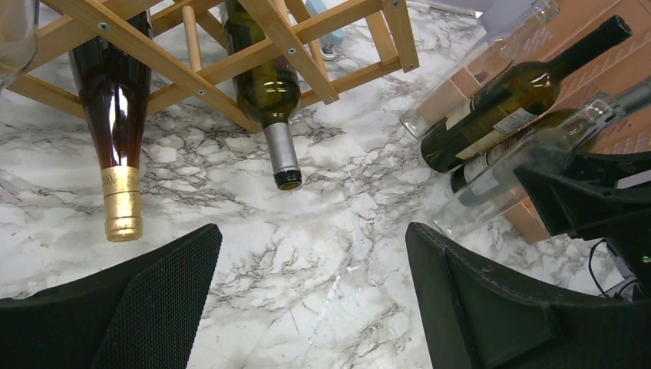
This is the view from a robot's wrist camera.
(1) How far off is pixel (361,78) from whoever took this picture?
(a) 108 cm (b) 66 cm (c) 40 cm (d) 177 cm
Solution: (c)
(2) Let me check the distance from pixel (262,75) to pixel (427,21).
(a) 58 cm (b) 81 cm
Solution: (a)
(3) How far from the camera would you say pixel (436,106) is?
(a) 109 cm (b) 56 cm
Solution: (b)
